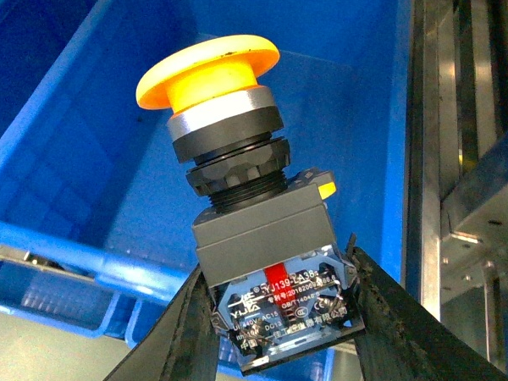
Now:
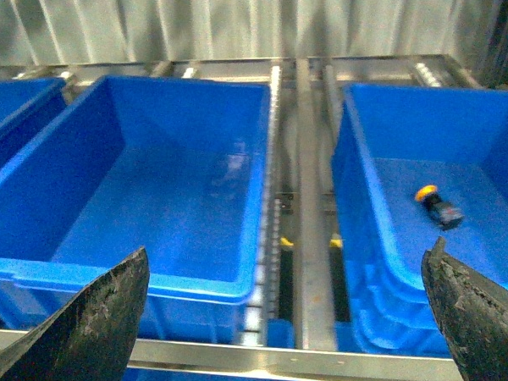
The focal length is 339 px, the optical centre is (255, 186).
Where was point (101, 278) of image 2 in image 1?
on the gripper
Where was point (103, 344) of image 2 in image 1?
on the gripper
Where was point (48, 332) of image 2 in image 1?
on the gripper
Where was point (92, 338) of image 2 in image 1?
on the gripper
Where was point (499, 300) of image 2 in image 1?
on the gripper
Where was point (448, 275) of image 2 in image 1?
on the gripper
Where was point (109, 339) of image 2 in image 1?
on the gripper
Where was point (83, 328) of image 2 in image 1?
on the gripper
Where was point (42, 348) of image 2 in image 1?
on the gripper
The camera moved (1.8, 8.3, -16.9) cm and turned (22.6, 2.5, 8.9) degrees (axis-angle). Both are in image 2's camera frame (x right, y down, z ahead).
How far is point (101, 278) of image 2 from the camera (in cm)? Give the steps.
Same point in image 1: it moves with the camera, so can't triangulate
Depth ≈ 8.3 cm
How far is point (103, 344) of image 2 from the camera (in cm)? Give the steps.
Same point in image 1: it moves with the camera, so can't triangulate
Depth ≈ 7.7 cm
